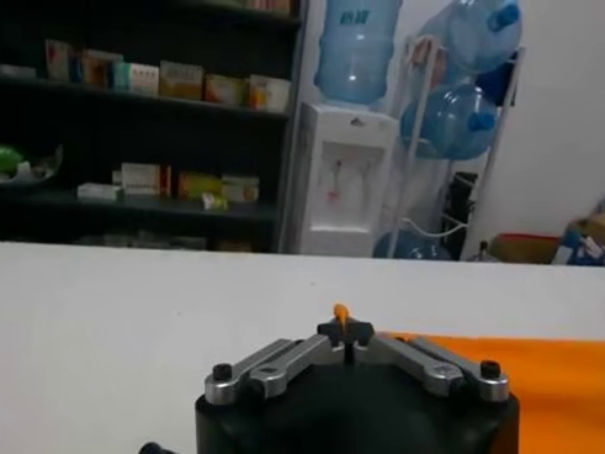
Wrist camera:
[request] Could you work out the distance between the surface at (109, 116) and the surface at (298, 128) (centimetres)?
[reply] Roughly 71.5 centimetres in a straight line.
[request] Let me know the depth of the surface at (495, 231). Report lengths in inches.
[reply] The surface at (495, 231) sits about 80.8 inches away.
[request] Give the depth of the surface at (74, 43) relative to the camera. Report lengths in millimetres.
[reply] I'd estimate 1480 millimetres.
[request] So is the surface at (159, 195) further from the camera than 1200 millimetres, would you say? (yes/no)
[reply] yes
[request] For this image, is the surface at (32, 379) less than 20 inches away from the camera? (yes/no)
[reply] yes
